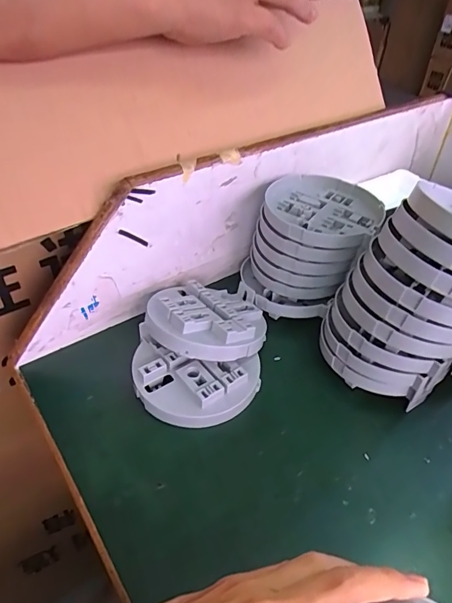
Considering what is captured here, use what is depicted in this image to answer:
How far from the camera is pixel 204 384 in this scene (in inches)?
13.19

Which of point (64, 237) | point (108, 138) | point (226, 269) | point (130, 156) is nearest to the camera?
point (64, 237)

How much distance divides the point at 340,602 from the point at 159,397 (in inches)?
7.07

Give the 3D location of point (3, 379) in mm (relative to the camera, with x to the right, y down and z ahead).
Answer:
(-233, 82, 455)

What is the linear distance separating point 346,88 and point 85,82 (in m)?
0.29

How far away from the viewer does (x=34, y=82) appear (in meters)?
0.31

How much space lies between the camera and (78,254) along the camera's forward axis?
345 mm

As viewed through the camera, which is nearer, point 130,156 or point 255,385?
point 255,385

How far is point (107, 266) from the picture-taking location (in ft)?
1.19

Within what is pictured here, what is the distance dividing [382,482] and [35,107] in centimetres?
40.9

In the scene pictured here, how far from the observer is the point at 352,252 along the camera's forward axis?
1.202 ft

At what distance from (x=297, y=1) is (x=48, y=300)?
320 millimetres

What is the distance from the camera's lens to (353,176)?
516mm

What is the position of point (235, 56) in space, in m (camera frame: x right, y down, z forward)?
(0.009, -0.220, 0.391)

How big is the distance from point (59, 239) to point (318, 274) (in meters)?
0.24

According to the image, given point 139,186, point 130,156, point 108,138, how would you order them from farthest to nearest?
point 130,156
point 108,138
point 139,186

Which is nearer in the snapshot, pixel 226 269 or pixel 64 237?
pixel 64 237

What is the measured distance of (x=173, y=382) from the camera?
1.130ft

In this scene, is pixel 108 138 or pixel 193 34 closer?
pixel 193 34

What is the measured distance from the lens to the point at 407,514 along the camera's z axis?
29.2 cm

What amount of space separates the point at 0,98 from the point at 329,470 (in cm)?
37.3

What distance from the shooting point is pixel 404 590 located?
0.23m

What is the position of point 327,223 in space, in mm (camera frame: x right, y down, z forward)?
(89, -68, 380)
